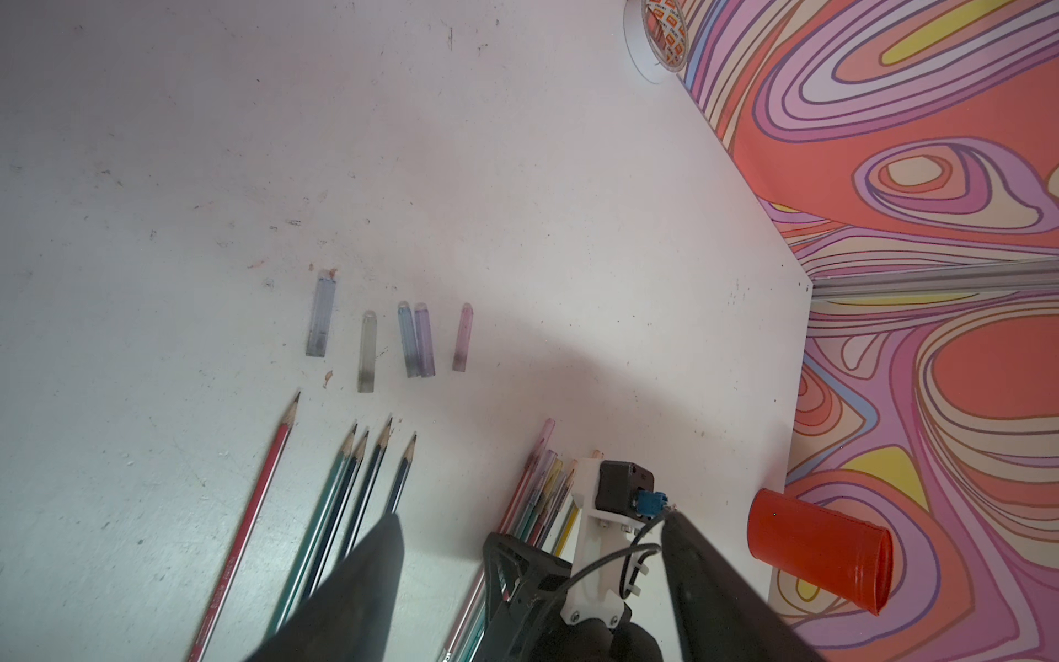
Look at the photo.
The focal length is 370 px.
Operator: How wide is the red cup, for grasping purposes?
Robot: About 10.2 cm.
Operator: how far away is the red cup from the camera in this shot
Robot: About 51.5 cm.
